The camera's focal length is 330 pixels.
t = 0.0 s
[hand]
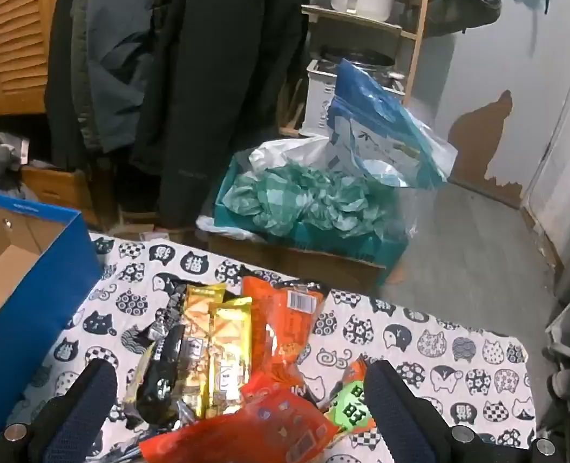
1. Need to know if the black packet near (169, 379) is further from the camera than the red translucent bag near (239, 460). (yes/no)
yes
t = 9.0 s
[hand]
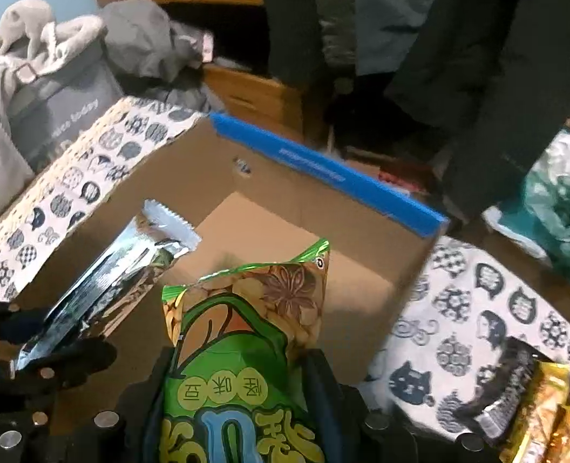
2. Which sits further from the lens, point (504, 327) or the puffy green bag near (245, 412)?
point (504, 327)
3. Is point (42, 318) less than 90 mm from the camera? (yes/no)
no
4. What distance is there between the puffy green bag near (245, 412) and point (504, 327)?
about 297 mm
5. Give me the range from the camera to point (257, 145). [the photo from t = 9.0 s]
about 281 mm
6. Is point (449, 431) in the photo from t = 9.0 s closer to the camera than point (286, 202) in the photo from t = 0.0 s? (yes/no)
yes
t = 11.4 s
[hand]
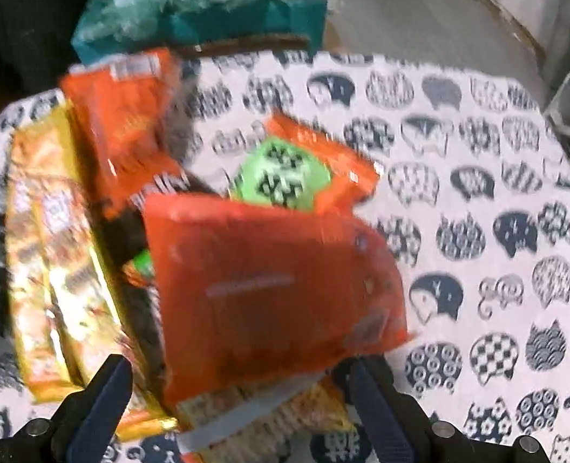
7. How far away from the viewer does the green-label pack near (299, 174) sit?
about 180 mm
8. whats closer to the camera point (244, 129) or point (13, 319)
point (13, 319)
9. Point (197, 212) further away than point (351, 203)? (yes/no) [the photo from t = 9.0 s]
yes
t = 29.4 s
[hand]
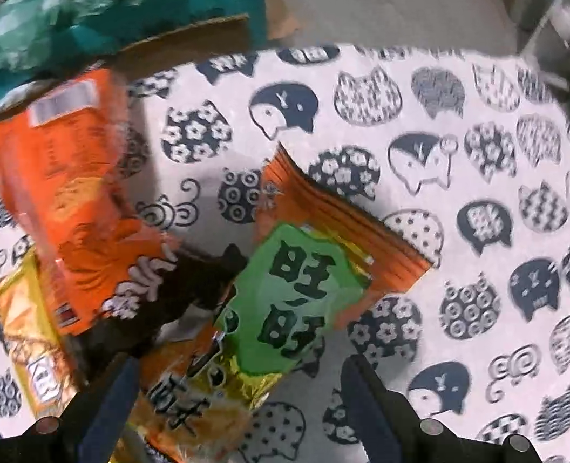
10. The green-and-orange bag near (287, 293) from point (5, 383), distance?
about 203 mm
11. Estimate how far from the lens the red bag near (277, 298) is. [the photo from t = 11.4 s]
about 140 mm
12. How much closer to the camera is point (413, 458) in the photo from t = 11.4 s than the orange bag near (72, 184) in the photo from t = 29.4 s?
47 mm
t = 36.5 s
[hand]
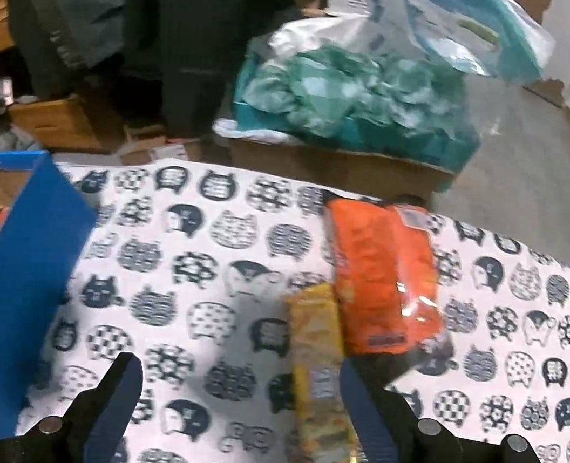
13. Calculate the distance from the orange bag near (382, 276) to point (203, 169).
about 200 mm
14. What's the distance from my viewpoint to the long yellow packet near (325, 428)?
about 206 mm
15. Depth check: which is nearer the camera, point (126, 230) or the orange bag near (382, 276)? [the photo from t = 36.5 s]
the orange bag near (382, 276)
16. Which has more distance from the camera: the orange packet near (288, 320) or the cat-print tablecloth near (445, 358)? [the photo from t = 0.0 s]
the cat-print tablecloth
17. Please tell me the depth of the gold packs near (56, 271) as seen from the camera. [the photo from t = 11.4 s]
about 158 mm
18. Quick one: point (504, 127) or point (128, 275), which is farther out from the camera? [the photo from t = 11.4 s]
point (504, 127)
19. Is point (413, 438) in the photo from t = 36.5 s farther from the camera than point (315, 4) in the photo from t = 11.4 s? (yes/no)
no
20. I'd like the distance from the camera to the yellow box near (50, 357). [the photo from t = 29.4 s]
about 130 mm
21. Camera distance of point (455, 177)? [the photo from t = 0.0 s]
about 1593 mm
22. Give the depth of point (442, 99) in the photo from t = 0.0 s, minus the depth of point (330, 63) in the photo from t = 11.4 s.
1100 mm
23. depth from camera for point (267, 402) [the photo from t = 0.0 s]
about 238 mm
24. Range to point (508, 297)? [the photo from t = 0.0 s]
about 1029 mm
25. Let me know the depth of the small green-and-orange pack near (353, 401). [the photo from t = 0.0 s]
about 284 mm
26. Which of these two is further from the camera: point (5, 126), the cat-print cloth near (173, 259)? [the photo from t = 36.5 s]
point (5, 126)
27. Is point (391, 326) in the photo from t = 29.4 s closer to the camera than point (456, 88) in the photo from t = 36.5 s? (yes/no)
yes
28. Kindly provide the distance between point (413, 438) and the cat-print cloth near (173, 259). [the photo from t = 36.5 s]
about 259 mm
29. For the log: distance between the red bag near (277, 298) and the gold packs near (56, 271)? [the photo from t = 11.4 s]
about 130 mm
